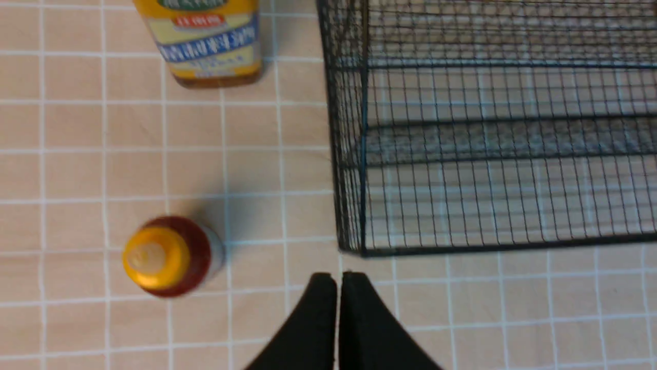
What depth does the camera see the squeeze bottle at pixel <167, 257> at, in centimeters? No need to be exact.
About 25 cm from the camera.
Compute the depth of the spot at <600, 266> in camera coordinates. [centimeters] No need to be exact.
44 cm from the camera.
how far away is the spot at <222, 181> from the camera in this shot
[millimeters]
That's 398 mm.
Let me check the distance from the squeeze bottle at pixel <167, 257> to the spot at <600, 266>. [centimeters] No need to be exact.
39 cm or so.
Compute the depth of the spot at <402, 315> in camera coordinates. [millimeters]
The depth is 406 mm.
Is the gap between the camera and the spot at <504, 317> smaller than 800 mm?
Yes.
